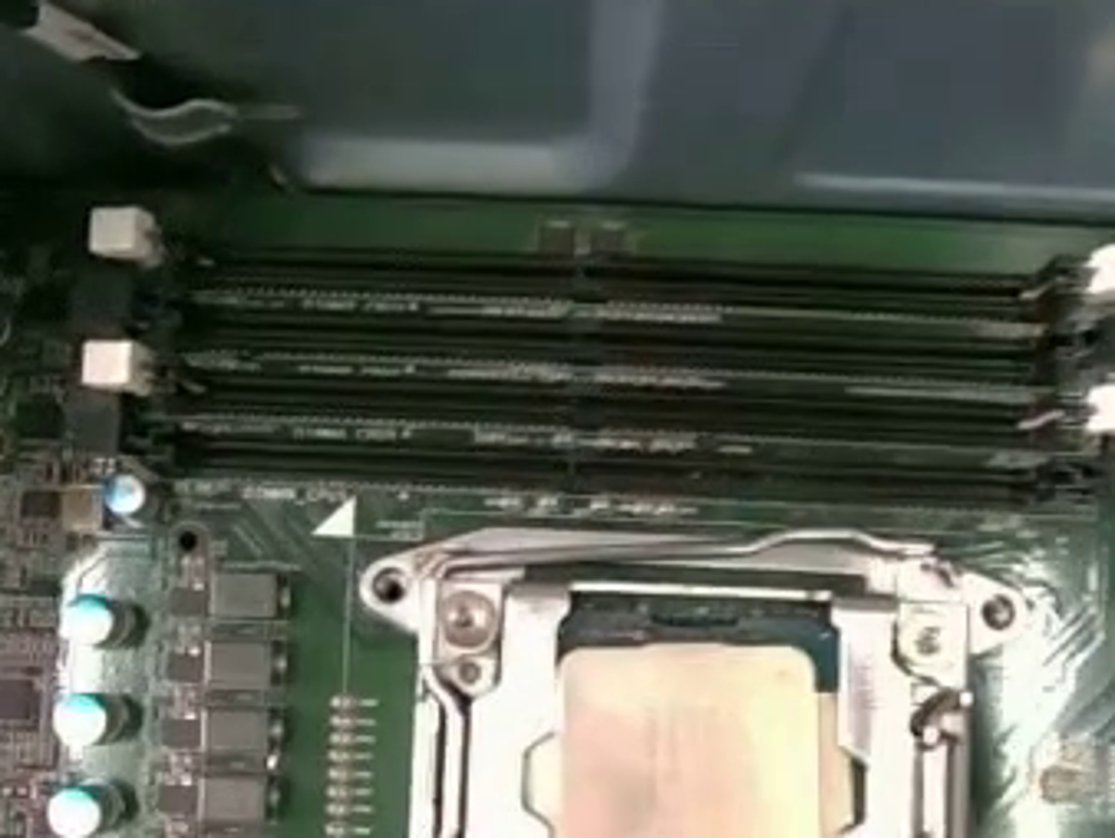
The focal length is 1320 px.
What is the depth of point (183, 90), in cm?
18.5
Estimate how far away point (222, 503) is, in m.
0.20
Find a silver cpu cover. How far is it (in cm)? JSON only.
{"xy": [648, 803], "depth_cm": 19.2}
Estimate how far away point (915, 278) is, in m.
0.20
